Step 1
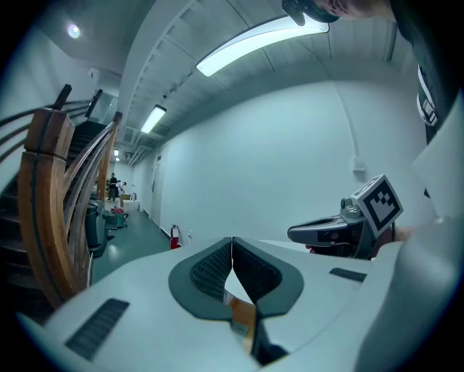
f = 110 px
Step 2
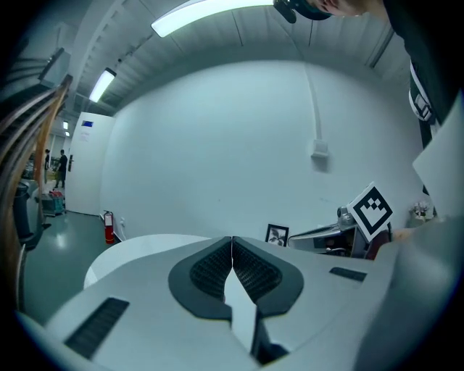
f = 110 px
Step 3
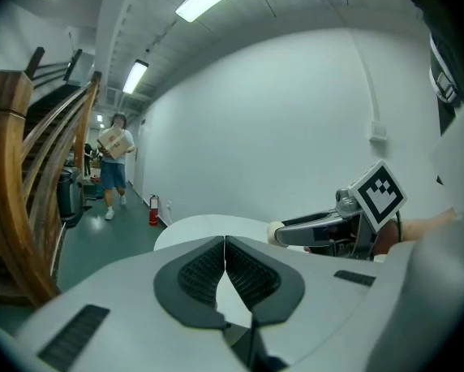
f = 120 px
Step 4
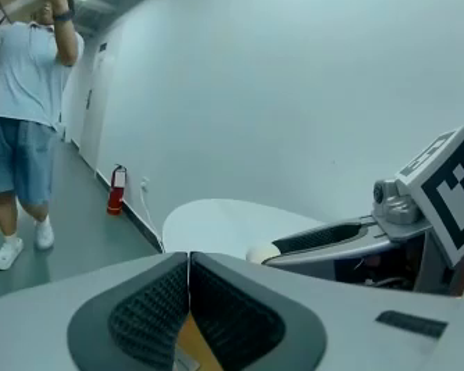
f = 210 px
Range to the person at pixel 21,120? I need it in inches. 24in
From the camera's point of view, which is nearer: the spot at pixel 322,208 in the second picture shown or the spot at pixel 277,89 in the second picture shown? The spot at pixel 322,208 in the second picture shown
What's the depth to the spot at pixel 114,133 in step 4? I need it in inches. 80in
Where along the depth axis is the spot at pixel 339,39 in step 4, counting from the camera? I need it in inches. 28in
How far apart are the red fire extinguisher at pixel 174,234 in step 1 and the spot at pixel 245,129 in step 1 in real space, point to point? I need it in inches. 71in
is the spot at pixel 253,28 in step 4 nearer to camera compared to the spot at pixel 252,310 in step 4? Nope
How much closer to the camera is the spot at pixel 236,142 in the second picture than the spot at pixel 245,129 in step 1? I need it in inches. 19in
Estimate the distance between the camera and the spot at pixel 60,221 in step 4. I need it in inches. 55in
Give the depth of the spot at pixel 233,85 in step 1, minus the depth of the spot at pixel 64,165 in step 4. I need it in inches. -44in
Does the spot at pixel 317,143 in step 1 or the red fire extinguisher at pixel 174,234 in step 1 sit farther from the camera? The red fire extinguisher at pixel 174,234 in step 1
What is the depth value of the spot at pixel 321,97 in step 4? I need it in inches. 31in
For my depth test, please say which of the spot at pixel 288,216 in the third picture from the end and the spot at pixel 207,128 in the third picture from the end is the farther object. The spot at pixel 207,128 in the third picture from the end
